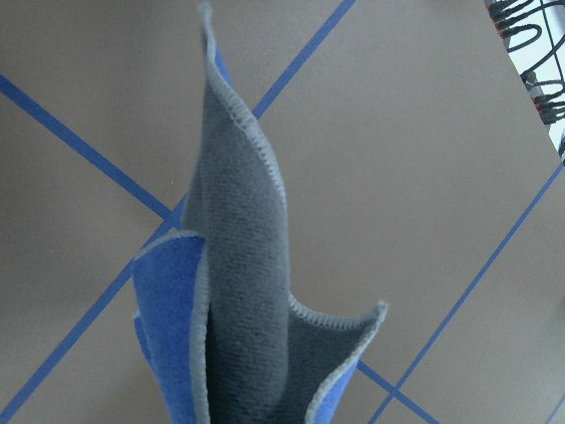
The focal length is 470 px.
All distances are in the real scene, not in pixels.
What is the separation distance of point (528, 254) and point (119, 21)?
62.4 cm

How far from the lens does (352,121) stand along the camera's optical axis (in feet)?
1.593

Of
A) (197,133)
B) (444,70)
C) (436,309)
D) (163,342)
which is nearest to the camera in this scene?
(163,342)

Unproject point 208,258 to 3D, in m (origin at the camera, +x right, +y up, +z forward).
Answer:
(-0.026, -0.016, 0.161)

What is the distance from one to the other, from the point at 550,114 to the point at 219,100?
68.7cm

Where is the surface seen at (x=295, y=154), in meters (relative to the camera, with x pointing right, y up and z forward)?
(0.013, 0.057, 0.462)

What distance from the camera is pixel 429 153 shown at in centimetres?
54.7

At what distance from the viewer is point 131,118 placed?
1.246ft

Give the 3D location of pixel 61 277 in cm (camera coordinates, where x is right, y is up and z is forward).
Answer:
(-18.3, -5.5, 38.3)

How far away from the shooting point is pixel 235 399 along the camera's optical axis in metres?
0.148

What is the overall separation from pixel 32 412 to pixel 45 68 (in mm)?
288

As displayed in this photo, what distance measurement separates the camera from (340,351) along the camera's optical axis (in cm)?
16.4

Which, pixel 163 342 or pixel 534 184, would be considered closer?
pixel 163 342

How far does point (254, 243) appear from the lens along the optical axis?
155 mm

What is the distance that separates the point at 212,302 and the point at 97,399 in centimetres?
33.7

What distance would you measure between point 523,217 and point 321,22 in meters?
0.418

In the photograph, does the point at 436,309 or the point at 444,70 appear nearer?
the point at 444,70

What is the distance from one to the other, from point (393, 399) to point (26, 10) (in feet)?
1.947

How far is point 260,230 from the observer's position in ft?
0.512

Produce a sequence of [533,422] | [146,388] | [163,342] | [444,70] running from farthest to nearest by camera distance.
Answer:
[533,422], [444,70], [146,388], [163,342]

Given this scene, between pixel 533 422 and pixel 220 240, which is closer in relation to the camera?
pixel 220 240

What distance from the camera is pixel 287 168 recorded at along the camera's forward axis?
1.516ft

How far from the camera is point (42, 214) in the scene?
0.365 meters
